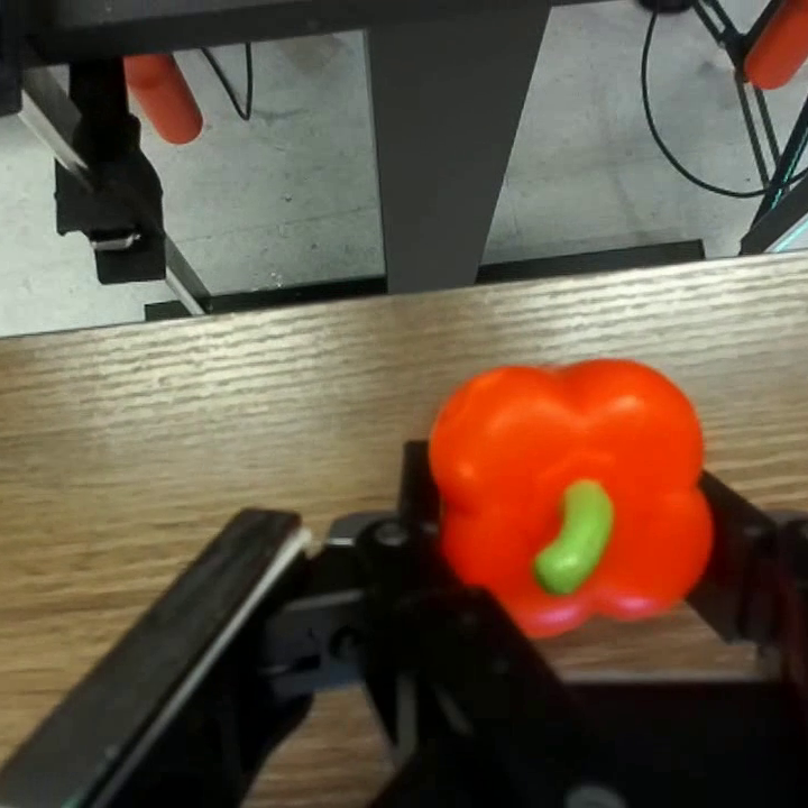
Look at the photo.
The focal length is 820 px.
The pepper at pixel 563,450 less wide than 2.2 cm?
no
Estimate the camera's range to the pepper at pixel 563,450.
about 5.3 in
